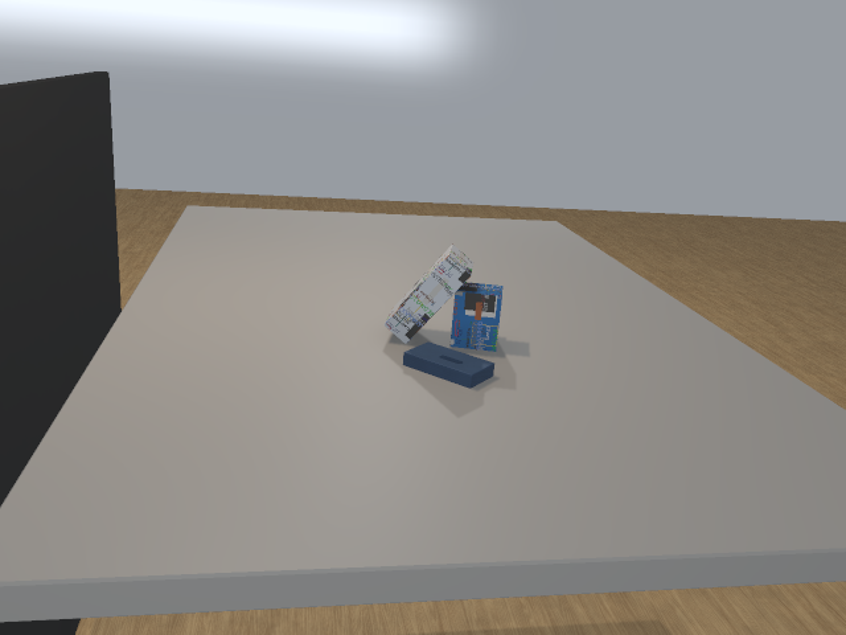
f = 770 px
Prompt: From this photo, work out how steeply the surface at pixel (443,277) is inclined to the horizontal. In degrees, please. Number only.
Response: 90

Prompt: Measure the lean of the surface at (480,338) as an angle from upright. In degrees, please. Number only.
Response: 0

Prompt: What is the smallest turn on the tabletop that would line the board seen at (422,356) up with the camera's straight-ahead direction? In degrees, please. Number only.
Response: 56

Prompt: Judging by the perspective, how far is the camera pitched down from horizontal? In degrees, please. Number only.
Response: 19

